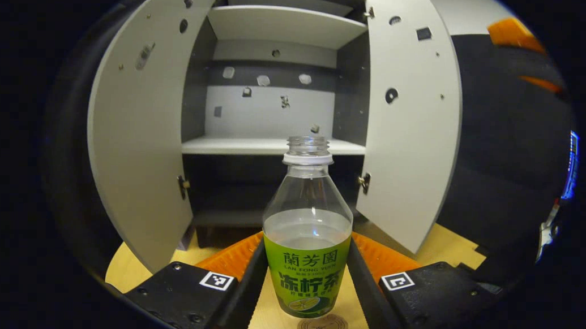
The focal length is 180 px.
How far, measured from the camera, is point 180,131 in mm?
333

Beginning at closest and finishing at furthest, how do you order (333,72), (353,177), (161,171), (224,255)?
(224,255) → (161,171) → (353,177) → (333,72)

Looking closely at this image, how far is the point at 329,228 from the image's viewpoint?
0.104 meters

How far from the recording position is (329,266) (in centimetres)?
10.0

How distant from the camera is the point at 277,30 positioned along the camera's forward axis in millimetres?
461

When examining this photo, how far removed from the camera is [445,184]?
208mm

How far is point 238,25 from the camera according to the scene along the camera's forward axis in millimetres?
404

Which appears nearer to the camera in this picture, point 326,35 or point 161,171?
point 161,171

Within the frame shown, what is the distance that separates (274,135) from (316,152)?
561mm

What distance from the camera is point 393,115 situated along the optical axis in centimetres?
32.7

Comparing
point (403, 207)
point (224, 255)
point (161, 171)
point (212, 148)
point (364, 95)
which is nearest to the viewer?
point (224, 255)

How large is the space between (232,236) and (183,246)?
0.565ft

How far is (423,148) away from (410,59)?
20.8 centimetres

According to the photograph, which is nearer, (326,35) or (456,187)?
(326,35)

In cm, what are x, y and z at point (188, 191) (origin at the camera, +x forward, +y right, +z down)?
(38.9, -25.7, 7.9)

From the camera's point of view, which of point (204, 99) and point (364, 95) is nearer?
point (364, 95)

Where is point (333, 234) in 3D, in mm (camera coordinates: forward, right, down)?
(103, 24, 50)

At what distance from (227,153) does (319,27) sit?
0.529m

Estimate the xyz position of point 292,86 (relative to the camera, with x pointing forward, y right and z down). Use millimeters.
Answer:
(611, -6, -328)

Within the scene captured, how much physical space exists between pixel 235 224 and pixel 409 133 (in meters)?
0.447

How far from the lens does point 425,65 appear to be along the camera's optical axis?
8.36 inches

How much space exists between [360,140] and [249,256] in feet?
1.517

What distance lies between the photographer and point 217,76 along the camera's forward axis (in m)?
0.540
